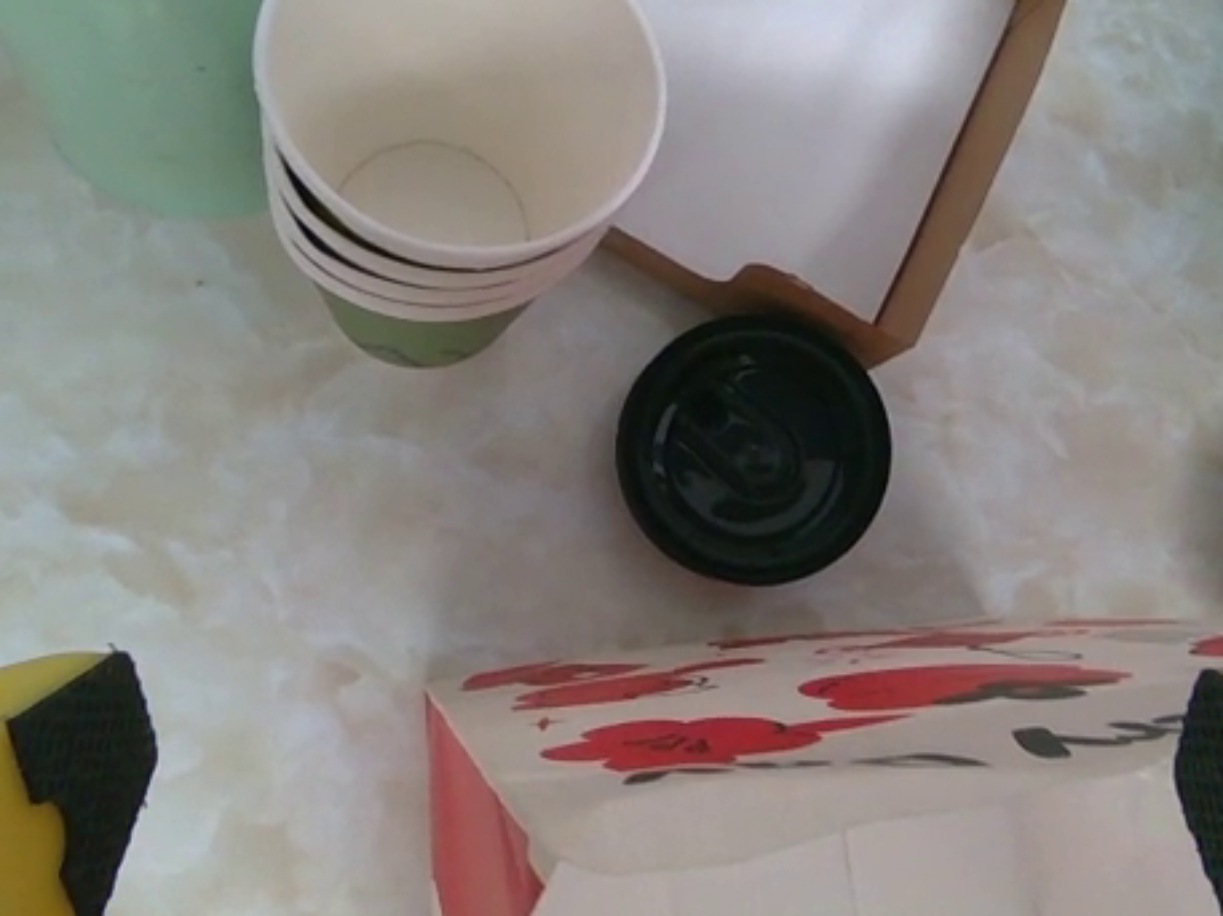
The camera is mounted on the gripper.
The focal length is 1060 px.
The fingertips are 267 mm off the table.
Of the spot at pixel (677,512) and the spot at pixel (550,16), the spot at pixel (677,512) is lower.
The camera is 363 mm above the table.
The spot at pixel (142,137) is 60 mm above the table.
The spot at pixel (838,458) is 34 mm above the table.
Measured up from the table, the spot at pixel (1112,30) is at 0 mm.
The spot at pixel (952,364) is 0 mm above the table.
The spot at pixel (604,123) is 132 mm above the table.
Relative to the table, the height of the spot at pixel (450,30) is 119 mm.
